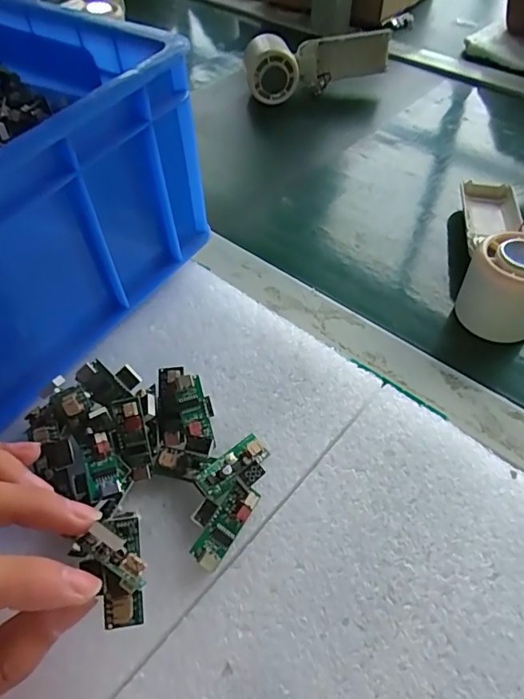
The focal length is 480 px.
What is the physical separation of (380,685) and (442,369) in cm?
18.8

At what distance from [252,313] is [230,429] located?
0.080 metres

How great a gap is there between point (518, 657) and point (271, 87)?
0.536 meters

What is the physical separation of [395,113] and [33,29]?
0.376 meters

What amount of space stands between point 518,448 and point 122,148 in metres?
0.272

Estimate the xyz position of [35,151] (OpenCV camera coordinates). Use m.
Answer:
(-0.092, -0.080, 0.194)

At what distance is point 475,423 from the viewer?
286 millimetres

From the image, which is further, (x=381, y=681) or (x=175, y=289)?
(x=175, y=289)

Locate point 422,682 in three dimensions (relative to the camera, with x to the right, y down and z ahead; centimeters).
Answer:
(6.1, 12.7, 18.3)

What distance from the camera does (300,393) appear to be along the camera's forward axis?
263 mm

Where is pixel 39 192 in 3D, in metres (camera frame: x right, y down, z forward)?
(-0.098, -0.069, 0.211)

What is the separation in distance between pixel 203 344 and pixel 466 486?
160mm

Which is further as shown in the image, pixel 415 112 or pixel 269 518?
pixel 415 112

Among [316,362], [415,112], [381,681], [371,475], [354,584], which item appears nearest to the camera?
[381,681]

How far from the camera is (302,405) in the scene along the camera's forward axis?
0.846ft

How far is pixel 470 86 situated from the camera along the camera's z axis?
1.868 feet

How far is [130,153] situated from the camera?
0.251 m

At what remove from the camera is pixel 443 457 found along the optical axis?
237mm

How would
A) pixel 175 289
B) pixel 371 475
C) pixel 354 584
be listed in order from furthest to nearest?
pixel 175 289
pixel 371 475
pixel 354 584

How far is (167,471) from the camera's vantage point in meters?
0.232

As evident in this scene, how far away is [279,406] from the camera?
25.8 cm

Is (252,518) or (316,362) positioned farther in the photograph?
(316,362)

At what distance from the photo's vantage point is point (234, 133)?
1.948 feet
